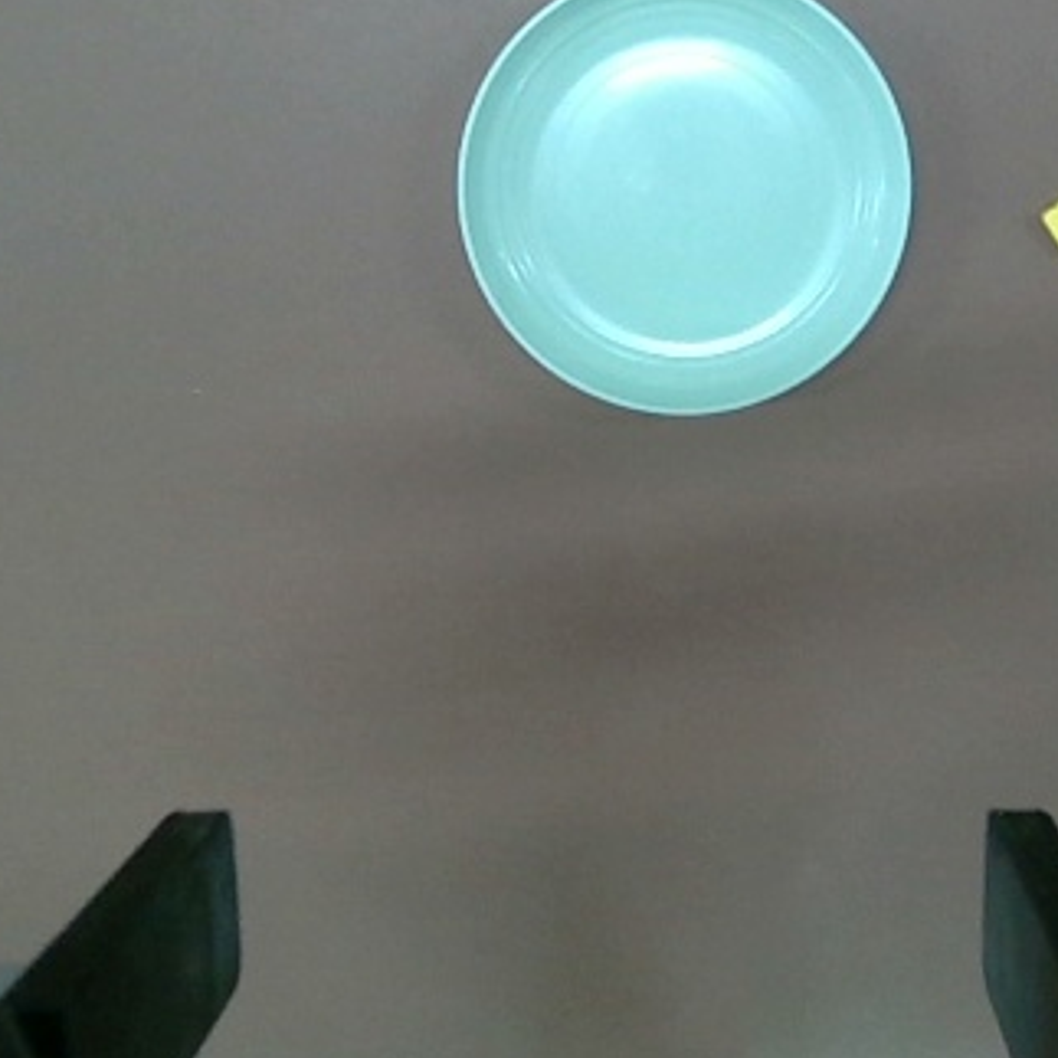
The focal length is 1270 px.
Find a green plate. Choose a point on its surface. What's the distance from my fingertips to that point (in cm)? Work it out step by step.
Where the fingertips would meet: at (615, 838), depth ~ 16.4 cm
Green plate: at (679, 155), depth ~ 56.8 cm
Ahead = object depth - fingertip depth = 56.8 - 16.4 = 40.4 cm
Right of the fingertips ~ 0.4 cm
Down from the fingertips ~ -15.3 cm
Distance = sqrt(ahead**2 + right**2 + down**2) = sqrt(40.4**2 + 0.4**2 + (-15.3)**2) = 43.2 cm
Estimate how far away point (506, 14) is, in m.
0.562
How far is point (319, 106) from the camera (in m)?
0.570
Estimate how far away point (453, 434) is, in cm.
60.0
